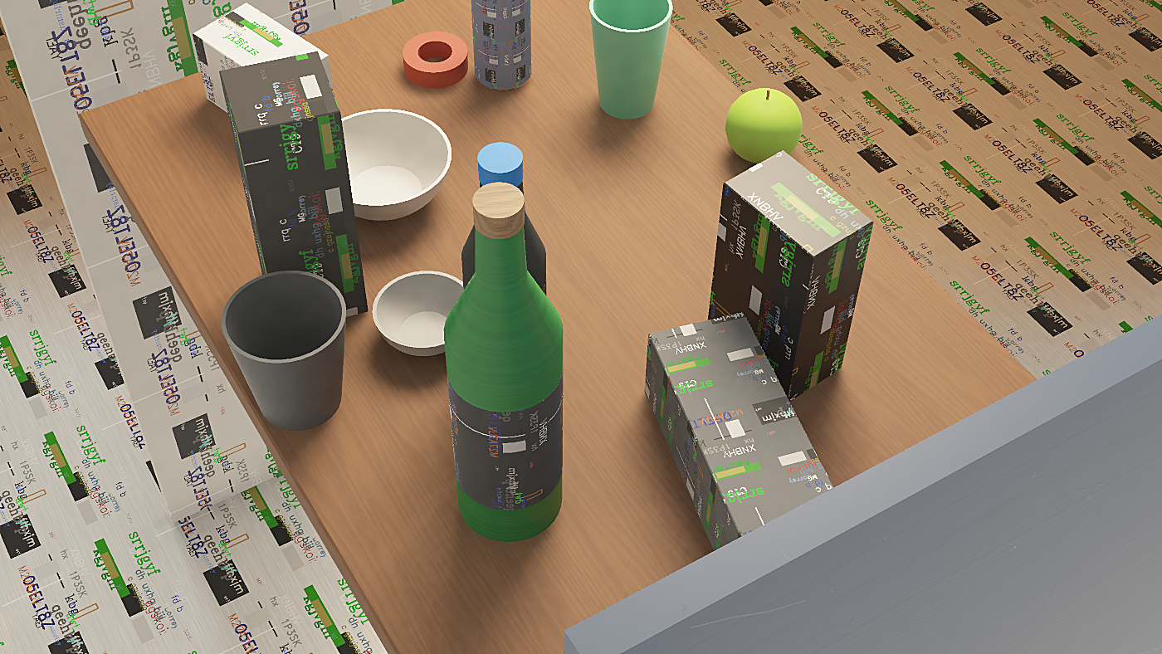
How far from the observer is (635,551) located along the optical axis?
1.08 metres

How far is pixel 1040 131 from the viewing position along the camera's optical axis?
2778 millimetres

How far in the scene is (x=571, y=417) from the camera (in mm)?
1156

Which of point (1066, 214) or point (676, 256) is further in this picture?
point (1066, 214)

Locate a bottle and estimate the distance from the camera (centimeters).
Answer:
(505, 381), 94.6 centimeters

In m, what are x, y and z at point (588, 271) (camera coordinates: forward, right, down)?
(1.257, 0.006, -0.046)

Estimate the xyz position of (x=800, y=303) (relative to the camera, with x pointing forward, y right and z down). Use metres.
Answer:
(1.085, 0.157, -0.017)

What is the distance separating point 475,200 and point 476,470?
22.5 centimetres

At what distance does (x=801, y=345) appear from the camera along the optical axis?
1119 mm

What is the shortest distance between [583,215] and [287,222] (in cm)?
28.2

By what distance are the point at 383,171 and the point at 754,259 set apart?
1.252ft

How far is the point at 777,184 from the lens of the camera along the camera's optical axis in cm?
109.2

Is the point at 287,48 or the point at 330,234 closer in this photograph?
the point at 330,234

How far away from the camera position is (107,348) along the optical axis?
2409 millimetres

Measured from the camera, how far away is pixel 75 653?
2.05 m

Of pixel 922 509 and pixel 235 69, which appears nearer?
pixel 922 509

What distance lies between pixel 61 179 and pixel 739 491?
98.9 cm

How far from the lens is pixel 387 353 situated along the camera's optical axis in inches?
47.07
